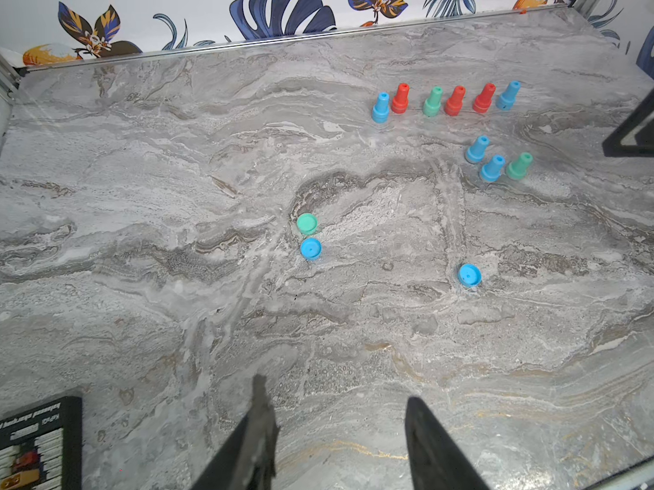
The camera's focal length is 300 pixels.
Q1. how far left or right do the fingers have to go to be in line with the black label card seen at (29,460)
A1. 26.0 cm to the left.

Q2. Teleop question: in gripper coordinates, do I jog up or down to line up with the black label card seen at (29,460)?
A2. Move the gripper down.

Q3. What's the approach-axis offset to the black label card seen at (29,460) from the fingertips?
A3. 8.3 cm from the fingertips.

